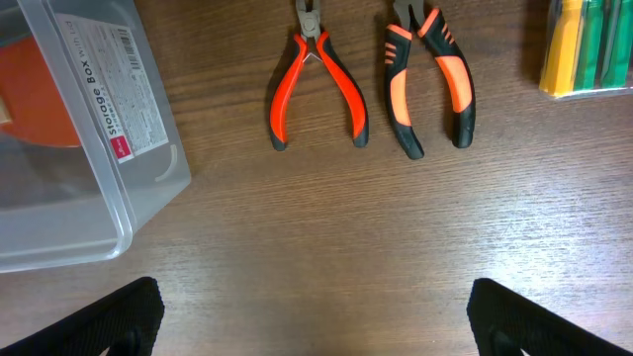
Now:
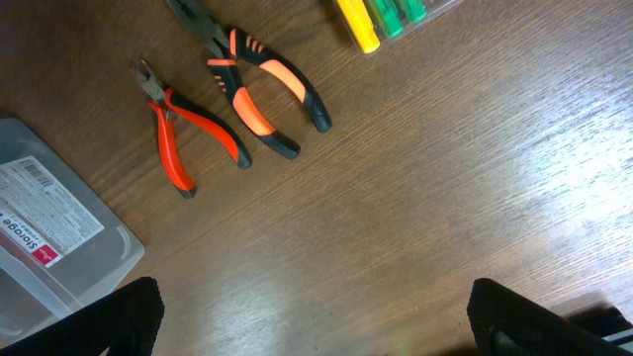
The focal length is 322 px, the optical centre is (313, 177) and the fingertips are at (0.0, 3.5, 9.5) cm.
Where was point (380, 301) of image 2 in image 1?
[403, 322]
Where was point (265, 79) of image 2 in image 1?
[427, 71]
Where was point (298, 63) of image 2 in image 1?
[470, 71]
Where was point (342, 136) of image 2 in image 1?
[466, 159]
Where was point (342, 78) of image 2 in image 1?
[499, 105]
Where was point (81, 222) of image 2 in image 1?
[153, 125]
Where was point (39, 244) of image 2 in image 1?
[117, 133]
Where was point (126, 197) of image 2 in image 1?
[200, 118]
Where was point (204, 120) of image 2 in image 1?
[346, 80]
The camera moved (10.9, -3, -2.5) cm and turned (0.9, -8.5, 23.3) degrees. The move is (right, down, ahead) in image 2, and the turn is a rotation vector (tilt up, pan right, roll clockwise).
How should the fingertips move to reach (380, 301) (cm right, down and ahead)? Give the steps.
Same point in image 1: (403, 322)
Lens distortion: small
Corrected for the turn = (403, 322) rotated by (-0.9, 8.5, -23.3) degrees = (513, 277)
Parallax in x = 513 - 380 = 133 px
Pixels from centre = 513 - 313 = 200 px
Depth = (focal length * move right - pixels from centre * move ahead) / parallax = (322 * 10.9 - 200 * (-2.5)) / 133 = (3509.8 - (-500)) / 133 = 4009.8 / 133 = 30.1 cm
Right of the camera = (x - centre x) * depth / focal length = (380 - 313) * 30.1 / 322 = 6.3 cm
Down from the camera = (y - centre y) * depth / focal length = (301 - 177) * 30.1 / 322 = 11.6 cm
From the fingertips = (right, down, depth) - fingertips = (6.3, 11.6, 30.1) - (0.0, 3.5, 9.5) = (6.3, 8.1, 20.6) cm
Between the fingers? no
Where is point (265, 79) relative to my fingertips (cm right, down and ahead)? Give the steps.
Same point in image 1: (427, 71)
Lens distortion: small
Corrected for the turn = (427, 71) rotated by (-0.9, 8.5, -23.3) degrees = (427, 23)
Parallax in x = 427 - 265 = 162 px
Pixels from centre = 427 - 313 = 114 px
Depth = (focal length * move right - pixels from centre * move ahead) / parallax = (322 * 10.9 - 114 * (-2.5)) / 162 = (3509.8 - (-285)) / 162 = 3794.8 / 162 = 23.4 cm
Right of the camera = (x - centre x) * depth / focal length = (265 - 313) * 23.4 / 322 = -3.5 cm
Down from the camera = (y - centre y) * depth / focal length = (79 - 177) * 23.4 / 322 = -7.1 cm
From the fingertips = (right, down, depth) - fingertips = (-3.5, -7.1, 23.4) - (0.0, 3.5, 9.5) = (-3.5, -10.6, 13.9) cm
Between the fingers? no
